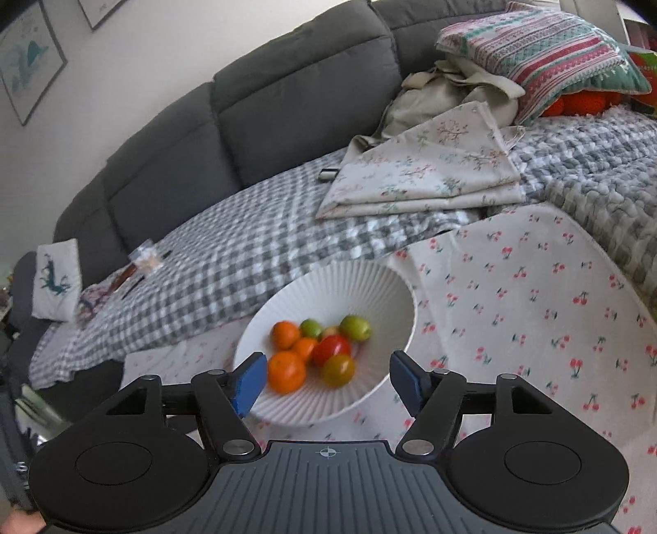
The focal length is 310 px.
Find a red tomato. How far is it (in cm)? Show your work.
Position in the image: (331, 345)
Opposite edges: (312, 356), (349, 342)
Apparent size = sqrt((349 - 312)**2 + (356 - 342)**2) = 40 px
Physical size ~ 4.0 cm
Depth = focal length * physical size / apparent size = 310 * 4.0 / 40 = 31.0 cm
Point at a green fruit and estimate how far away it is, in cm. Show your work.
Position in the image: (354, 327)
Opposite edges: (342, 321), (370, 335)
Apparent size = sqrt((370 - 342)**2 + (335 - 321)**2) = 31 px
Physical size ~ 3.3 cm
Depth = focal length * physical size / apparent size = 310 * 3.3 / 31 = 33.0 cm
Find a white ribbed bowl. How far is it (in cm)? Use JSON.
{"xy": [368, 290], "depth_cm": 35.5}
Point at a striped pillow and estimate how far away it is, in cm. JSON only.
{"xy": [544, 62], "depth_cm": 32.1}
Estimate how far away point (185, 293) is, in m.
0.510
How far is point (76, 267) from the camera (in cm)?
101.2
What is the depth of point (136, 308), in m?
0.561
